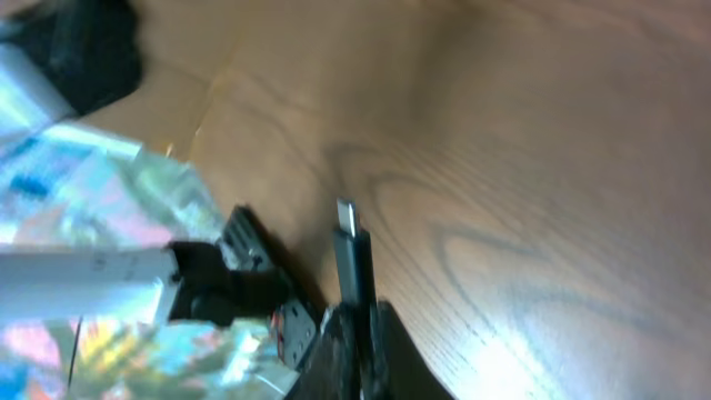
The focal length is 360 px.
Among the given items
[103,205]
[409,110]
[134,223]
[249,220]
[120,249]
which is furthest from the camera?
[134,223]

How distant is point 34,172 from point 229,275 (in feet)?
2.083

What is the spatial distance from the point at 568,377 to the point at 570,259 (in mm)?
84

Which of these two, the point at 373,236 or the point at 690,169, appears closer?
the point at 690,169

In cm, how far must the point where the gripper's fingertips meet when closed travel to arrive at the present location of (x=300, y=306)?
36.2

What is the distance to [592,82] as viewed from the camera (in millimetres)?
287

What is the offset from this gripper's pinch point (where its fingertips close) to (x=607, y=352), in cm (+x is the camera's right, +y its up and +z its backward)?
(17.5, -7.1, -14.9)

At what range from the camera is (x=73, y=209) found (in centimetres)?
81.4

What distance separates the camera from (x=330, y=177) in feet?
1.601

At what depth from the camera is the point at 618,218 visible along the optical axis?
256 millimetres

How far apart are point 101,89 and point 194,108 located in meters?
0.672

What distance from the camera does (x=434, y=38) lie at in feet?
1.354

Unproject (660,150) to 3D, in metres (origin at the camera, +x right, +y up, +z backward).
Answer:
(0.215, 0.033, -0.248)

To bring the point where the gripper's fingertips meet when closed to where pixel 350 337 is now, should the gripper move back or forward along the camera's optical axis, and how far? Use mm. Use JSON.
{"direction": "back", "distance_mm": 18}

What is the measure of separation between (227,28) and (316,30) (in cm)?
31.2

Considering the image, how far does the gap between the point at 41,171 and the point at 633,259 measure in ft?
3.251

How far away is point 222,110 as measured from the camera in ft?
2.598

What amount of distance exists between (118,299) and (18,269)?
75 millimetres

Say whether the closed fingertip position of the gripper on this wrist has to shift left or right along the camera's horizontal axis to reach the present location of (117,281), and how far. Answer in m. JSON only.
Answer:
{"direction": "left", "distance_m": 0.211}

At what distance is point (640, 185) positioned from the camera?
25.1 cm

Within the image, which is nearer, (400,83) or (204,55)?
(400,83)

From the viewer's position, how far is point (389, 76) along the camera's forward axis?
45.0 centimetres

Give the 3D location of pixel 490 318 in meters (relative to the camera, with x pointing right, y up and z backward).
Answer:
(0.117, -0.101, -0.303)

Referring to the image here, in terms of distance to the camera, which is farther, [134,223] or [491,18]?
[134,223]

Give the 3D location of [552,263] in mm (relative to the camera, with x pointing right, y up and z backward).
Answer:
(156, -51, -279)

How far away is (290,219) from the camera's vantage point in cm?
53.1

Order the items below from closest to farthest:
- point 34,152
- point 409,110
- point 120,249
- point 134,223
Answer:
point 120,249, point 409,110, point 34,152, point 134,223
